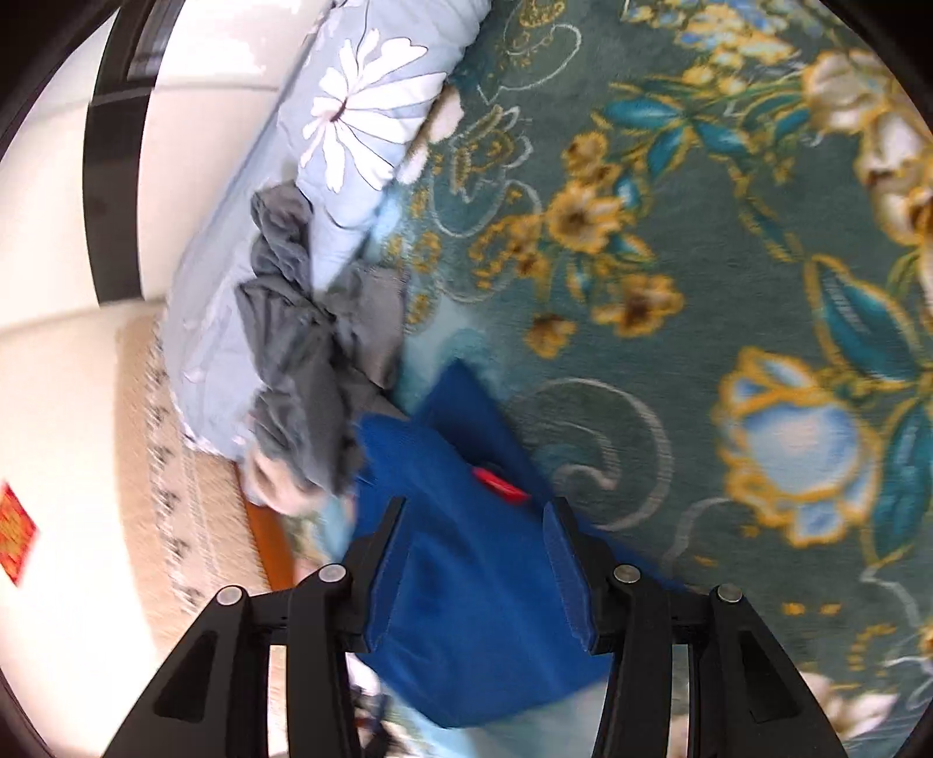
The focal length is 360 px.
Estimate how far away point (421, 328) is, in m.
0.284
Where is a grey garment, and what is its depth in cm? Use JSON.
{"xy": [297, 349], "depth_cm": 36.8}
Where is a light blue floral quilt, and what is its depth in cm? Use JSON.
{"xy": [362, 117], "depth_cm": 21.5}
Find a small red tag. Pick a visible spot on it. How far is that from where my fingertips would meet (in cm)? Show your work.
Where the fingertips would meet: pixel (476, 509), depth ≈ 12.9 cm
Small red tag: pixel (499, 484), depth ≈ 19.5 cm
Forward = object depth - fingertip depth = 19.5 - 12.9 = 6.6 cm
Right of the fingertips ≈ 1.3 cm
Down from the fingertips ≈ 0.4 cm
Distance = √(forward² + right² + down²) = √(6.6² + 1.3² + 0.4²) = 6.7 cm
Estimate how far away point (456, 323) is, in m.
0.249
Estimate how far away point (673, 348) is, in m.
0.138
